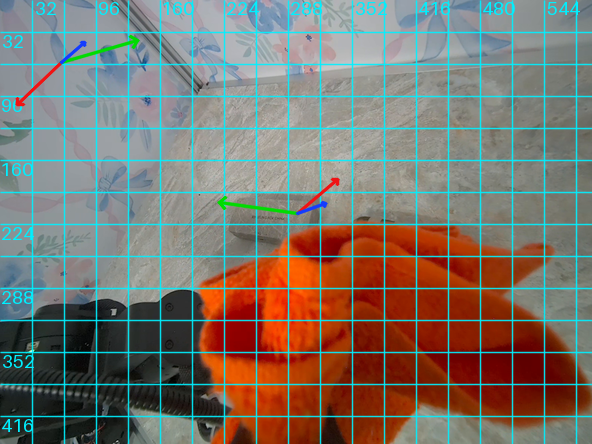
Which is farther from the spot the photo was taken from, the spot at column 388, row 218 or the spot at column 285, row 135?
The spot at column 285, row 135

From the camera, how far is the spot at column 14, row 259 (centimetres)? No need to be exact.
54 cm

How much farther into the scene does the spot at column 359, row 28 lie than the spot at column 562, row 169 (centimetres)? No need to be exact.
15 cm

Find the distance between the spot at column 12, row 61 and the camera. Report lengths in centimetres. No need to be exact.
49 cm

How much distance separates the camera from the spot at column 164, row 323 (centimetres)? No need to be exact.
19 cm

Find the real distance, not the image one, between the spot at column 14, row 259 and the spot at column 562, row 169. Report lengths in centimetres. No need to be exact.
98 cm

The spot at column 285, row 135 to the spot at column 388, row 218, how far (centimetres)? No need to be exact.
28 cm

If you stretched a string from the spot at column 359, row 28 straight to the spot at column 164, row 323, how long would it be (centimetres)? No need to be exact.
52 cm

